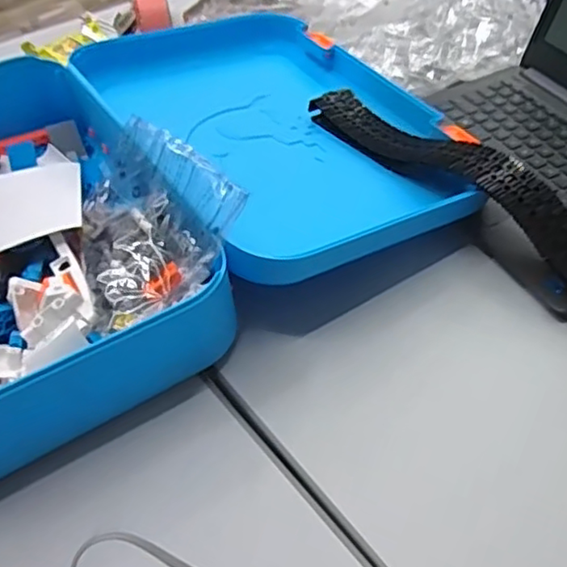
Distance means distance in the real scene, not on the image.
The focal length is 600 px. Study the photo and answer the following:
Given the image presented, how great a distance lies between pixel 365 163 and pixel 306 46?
8.37 inches

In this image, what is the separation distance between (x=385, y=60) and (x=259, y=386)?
0.41 meters

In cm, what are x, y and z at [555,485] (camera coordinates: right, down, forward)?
(19.0, 14.2, 39.3)

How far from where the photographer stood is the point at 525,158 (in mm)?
615

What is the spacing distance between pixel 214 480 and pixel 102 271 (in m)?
0.18

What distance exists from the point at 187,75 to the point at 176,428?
1.444 ft

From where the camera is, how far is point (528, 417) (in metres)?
0.43

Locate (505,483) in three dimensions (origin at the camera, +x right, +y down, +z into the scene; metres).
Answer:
(0.158, 0.143, 0.403)

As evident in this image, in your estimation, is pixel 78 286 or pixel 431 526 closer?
pixel 431 526

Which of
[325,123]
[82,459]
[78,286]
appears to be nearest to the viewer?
[82,459]

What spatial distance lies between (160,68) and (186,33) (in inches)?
2.08

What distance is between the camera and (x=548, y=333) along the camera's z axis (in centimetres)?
47.4

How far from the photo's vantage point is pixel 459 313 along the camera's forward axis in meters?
0.50

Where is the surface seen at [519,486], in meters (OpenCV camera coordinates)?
(0.167, 0.145, 0.399)

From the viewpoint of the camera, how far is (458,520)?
0.39 meters

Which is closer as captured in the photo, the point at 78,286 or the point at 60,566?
the point at 60,566

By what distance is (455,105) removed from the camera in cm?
67.6

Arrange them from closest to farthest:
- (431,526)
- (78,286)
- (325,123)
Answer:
(431,526), (78,286), (325,123)

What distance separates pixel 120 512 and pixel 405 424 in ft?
0.71

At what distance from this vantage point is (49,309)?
1.531ft

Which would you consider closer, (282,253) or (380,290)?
(282,253)

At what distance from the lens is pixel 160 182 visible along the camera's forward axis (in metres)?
0.49

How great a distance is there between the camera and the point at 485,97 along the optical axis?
68.5cm
